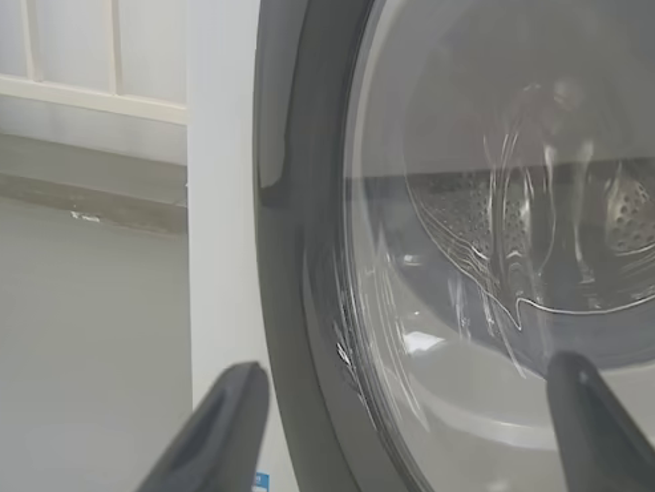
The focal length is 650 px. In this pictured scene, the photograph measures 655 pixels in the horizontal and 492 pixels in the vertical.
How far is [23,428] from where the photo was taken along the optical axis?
0.864 meters

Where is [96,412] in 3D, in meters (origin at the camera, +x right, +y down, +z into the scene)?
(-0.302, 0.224, 0.901)

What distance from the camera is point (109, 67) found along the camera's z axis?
152.5 centimetres

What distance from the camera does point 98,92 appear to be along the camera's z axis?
1.551 metres

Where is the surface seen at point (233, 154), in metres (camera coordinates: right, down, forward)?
(-0.067, -0.065, 0.501)

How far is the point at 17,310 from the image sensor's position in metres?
1.134

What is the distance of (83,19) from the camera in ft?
4.915

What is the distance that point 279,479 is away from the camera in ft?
1.936

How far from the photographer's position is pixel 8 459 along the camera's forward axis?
0.812 metres

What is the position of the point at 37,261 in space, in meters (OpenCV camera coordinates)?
(-0.531, 0.034, 1.305)

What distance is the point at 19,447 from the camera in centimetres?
83.5

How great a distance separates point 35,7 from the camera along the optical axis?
1.513 metres
